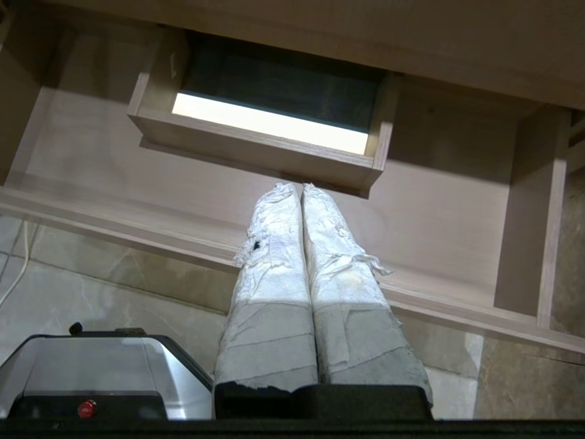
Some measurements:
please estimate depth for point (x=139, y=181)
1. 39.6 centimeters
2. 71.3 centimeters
2.

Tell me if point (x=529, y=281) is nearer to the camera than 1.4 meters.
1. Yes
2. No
1.

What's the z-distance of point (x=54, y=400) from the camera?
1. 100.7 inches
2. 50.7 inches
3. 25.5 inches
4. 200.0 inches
3.

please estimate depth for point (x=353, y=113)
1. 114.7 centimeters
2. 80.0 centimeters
2.

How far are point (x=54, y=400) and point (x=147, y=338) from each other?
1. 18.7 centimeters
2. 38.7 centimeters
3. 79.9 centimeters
1.

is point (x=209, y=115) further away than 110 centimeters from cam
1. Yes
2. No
2.

